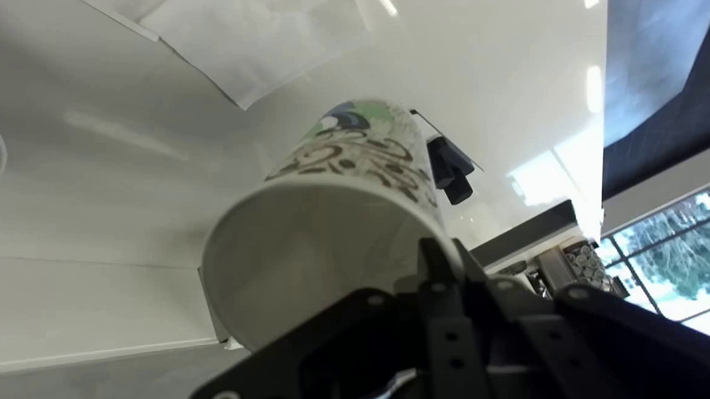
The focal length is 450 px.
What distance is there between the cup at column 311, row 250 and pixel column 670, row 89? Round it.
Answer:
137 inches
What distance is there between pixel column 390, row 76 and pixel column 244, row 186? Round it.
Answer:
8 inches
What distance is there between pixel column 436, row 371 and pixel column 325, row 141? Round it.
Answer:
4 inches
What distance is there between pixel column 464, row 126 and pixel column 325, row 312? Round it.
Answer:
19 inches
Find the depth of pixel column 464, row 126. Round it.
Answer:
22 inches
